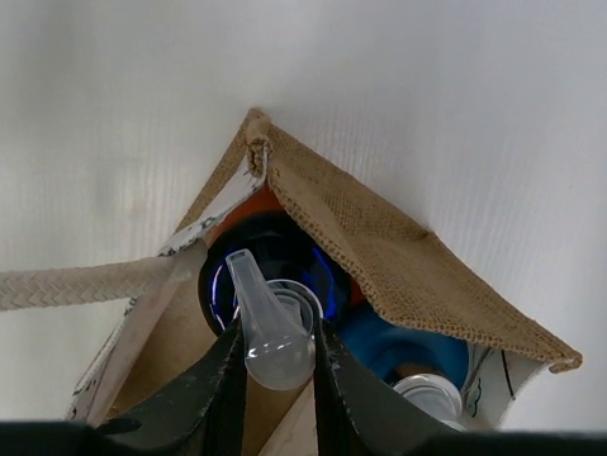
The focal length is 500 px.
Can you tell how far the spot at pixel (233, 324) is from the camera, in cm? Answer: 13.9 centimetres
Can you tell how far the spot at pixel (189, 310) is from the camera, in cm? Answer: 31.1 centimetres
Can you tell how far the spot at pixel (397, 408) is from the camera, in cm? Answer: 8.4 centimetres
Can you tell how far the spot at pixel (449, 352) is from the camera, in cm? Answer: 17.2 centimetres
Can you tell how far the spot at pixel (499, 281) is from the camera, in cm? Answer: 33.1 centimetres
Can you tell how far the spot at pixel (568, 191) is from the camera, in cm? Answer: 32.1 centimetres
